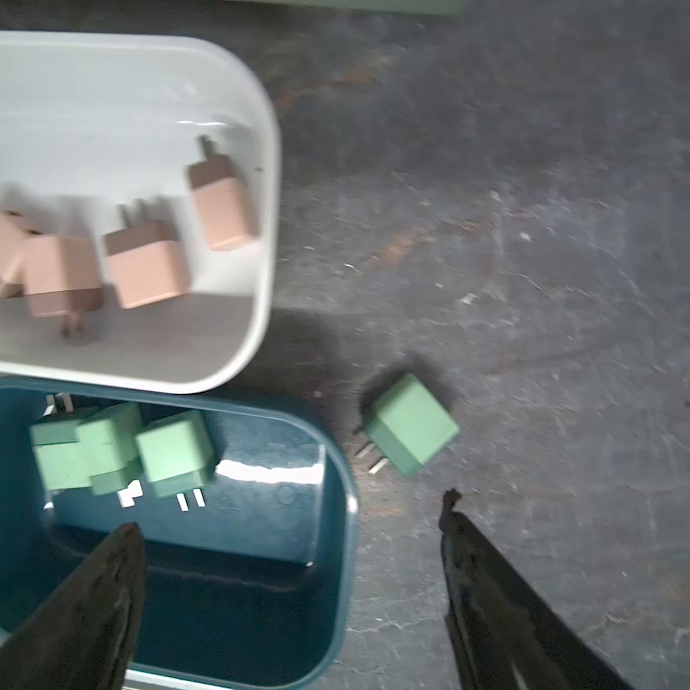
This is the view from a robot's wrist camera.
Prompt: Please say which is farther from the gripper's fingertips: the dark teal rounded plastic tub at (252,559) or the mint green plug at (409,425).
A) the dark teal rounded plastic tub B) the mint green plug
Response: A

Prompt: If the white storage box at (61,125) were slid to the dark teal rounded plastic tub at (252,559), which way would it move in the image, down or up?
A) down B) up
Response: A

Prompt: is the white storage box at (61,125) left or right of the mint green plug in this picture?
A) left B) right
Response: A

